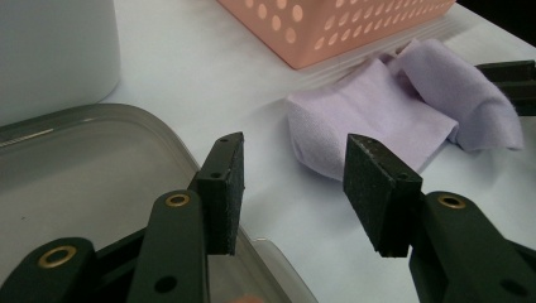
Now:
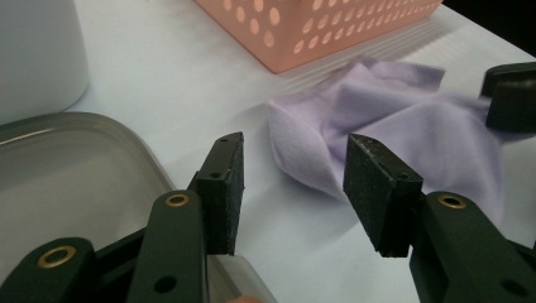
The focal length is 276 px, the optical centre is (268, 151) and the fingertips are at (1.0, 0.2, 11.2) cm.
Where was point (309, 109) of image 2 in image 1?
[326, 104]
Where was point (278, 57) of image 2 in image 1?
[299, 53]
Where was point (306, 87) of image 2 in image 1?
[325, 83]
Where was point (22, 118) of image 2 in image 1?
[58, 109]
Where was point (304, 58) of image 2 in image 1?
[323, 55]
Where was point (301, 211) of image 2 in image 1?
[318, 200]
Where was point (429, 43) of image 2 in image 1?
[443, 41]
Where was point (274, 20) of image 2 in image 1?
[297, 17]
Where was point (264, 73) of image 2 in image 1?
[285, 69]
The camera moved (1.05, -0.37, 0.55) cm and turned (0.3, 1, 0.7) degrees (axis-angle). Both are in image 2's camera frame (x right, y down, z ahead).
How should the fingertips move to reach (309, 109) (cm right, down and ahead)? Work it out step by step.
Same point in image 1: (326, 104)
Lens distortion: small, but the point shifts too little to triangulate reliably
Estimated depth ≈ 16.6 cm
Right of the camera = (x - centre x) · depth / focal length = (309 - 268) · 16.6 / 276 = 2.5 cm
Down from the camera = (y - centre y) · depth / focal length = (109 - 151) · 16.6 / 276 = -2.5 cm
Offset = (right, down, depth) - fingertips = (2.5, -2.5, 16.6) - (1.0, 0.2, 11.2) = (1.5, -2.7, 5.4) cm
If I closed now, would that point be between the fingertips? no
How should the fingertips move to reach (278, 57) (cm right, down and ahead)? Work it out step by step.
Same point in image 1: (299, 53)
Lens distortion: small
Corrected for the turn = (299, 53) rotated by (-0.3, -1, -0.7) degrees = (293, 54)
Disparity in x = 293 - 278 = 15 px
Pixels from centre = 293 - 268 = 25 px
Depth = (focal length · move right - pixels from centre · move ahead) / disparity = (276 · 1.05 - 25 · 0.55) / 15 = (289.8 - 13.75) / 15 = 276.05 / 15 = 18.4 cm
Right of the camera = (x - centre x) · depth / focal length = (278 - 268) · 18.4 / 276 = 0.7 cm
Down from the camera = (y - centre y) · depth / focal length = (57 - 151) · 18.4 / 276 = -6.3 cm
Offset = (right, down, depth) - fingertips = (0.7, -6.3, 18.4) - (1.0, 0.2, 11.2) = (-0.3, -6.5, 7.2) cm
If I closed now, would that point be between the fingertips? no
